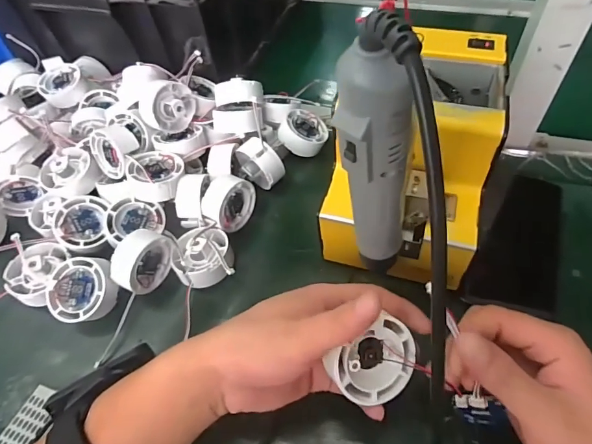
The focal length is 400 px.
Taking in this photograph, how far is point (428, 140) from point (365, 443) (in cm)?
25.1

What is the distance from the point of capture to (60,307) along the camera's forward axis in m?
0.362

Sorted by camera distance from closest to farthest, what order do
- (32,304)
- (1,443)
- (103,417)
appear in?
(103,417) → (1,443) → (32,304)

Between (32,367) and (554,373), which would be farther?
(32,367)

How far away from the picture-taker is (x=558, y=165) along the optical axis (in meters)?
0.407

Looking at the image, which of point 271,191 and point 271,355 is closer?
point 271,355

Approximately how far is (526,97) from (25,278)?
1.668 ft

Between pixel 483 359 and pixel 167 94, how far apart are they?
373 mm

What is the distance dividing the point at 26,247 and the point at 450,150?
0.391m

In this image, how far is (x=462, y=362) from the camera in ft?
0.727

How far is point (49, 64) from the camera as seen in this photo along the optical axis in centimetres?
53.0

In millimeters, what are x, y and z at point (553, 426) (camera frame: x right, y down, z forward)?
(127, 99, 200)

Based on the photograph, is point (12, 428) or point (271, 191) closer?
point (12, 428)

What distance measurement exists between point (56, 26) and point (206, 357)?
49.3 centimetres

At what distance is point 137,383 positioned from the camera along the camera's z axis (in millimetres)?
266

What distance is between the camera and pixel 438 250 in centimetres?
13.7

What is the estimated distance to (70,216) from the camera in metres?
0.401

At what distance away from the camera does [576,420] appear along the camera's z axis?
7.75 inches

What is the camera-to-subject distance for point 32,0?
466mm

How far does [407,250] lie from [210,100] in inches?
11.40

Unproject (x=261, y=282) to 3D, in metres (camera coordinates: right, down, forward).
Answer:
(-0.031, 0.053, 0.375)

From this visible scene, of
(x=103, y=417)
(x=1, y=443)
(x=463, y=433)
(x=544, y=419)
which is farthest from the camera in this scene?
(x=1, y=443)

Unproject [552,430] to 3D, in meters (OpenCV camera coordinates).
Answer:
(0.127, 0.101, 0.201)
